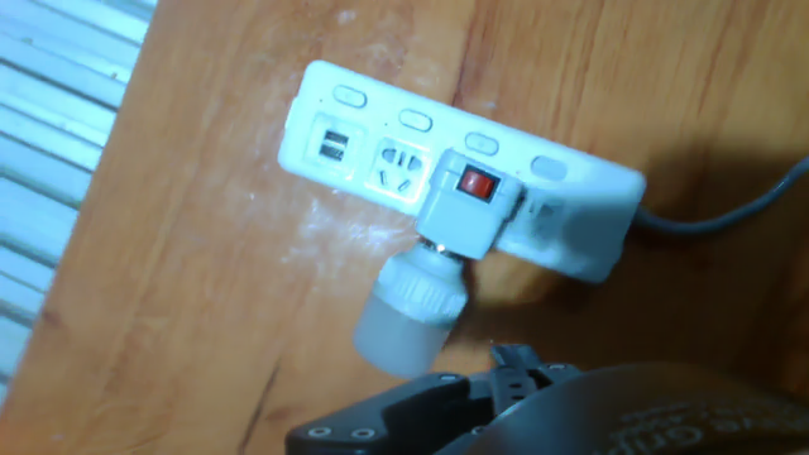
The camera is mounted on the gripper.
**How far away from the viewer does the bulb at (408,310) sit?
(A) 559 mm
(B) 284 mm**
B

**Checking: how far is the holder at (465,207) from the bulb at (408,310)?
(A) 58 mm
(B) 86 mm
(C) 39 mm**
A

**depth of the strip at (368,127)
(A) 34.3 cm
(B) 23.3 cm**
A

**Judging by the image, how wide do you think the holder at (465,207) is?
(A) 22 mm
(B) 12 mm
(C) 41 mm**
C

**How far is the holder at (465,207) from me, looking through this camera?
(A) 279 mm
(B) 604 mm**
A

